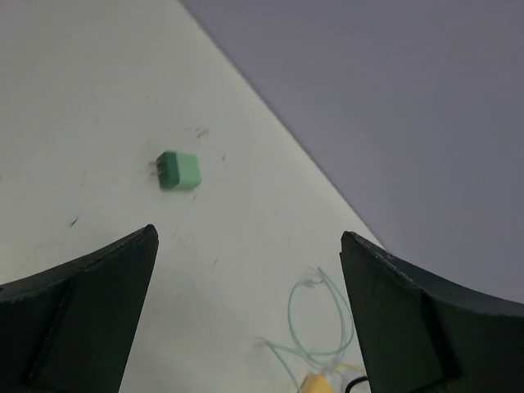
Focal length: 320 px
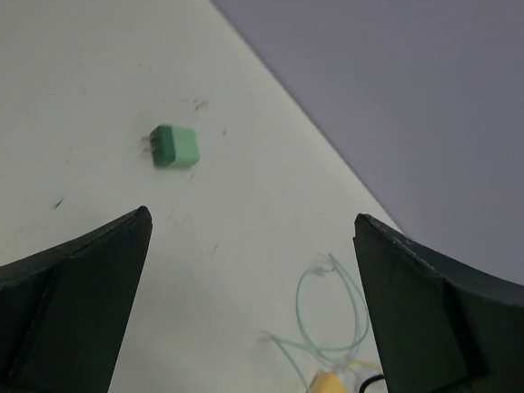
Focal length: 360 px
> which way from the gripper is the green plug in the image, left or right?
Left.
